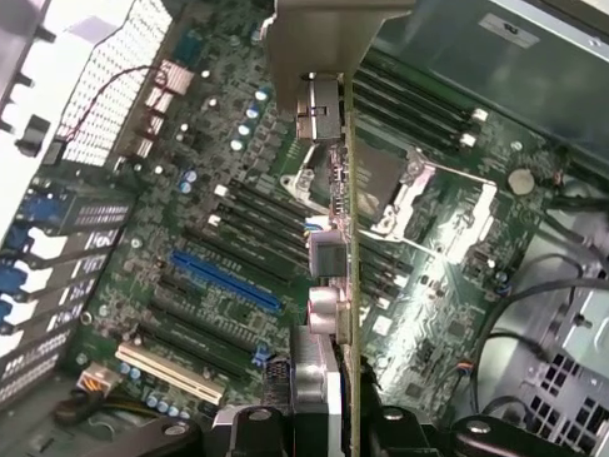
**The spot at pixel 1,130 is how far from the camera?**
About 38.8 centimetres

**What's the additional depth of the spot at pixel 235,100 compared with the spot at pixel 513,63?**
About 7.8 centimetres

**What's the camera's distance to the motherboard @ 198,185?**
About 37.2 centimetres

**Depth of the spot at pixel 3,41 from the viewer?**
About 38.0 centimetres

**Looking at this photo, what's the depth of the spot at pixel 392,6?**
About 9.1 centimetres

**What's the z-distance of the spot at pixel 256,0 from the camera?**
About 36.7 centimetres

